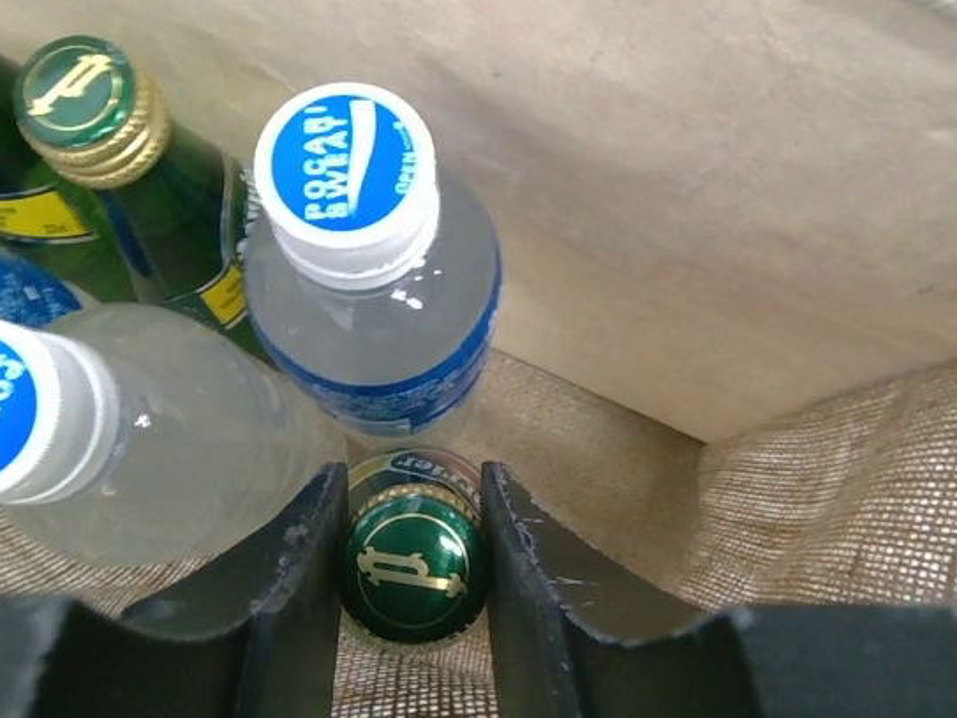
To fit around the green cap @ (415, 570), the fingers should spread 26 mm.
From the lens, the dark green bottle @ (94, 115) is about 137 mm away.
